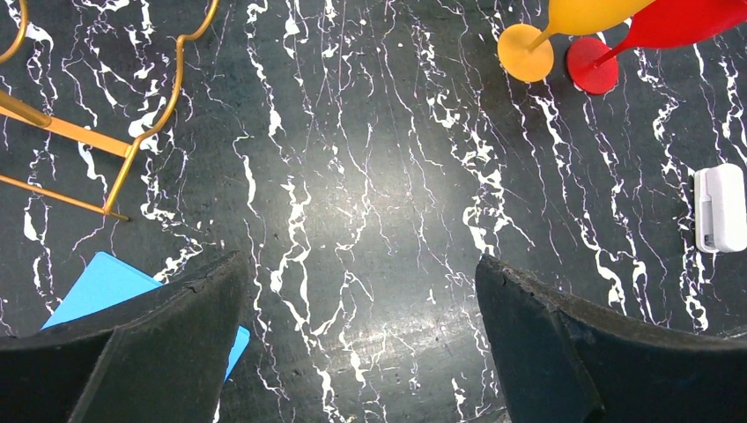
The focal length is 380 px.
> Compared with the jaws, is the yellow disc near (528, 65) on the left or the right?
right
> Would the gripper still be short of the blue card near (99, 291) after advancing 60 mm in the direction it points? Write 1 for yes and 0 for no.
1
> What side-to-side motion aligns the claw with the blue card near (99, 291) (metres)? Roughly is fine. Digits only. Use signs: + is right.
-0.24
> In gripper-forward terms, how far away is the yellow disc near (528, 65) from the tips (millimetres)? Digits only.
350
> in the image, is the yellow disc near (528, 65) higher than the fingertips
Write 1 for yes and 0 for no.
1
